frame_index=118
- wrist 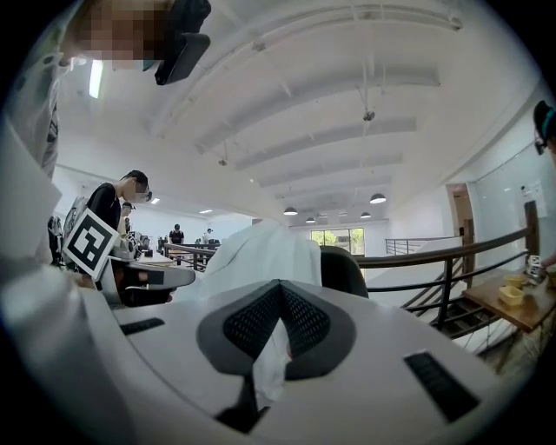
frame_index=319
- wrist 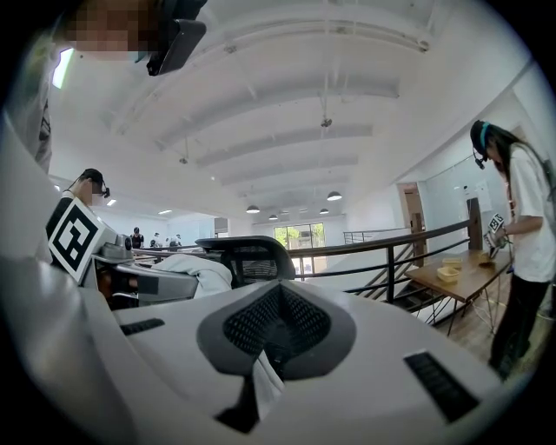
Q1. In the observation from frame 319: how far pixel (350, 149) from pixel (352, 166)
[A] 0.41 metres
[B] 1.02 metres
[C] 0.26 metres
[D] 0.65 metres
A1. B

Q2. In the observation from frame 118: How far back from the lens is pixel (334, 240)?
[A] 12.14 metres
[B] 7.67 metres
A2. B

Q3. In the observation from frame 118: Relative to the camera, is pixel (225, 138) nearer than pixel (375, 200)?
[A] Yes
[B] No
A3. A

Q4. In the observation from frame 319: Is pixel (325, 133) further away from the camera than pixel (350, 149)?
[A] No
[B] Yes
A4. A

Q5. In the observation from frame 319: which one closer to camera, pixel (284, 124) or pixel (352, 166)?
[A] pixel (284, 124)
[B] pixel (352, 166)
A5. A

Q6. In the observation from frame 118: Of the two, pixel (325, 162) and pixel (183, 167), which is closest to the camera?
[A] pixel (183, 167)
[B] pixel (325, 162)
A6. A

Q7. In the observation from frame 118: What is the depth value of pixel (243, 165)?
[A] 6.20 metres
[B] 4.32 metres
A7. B

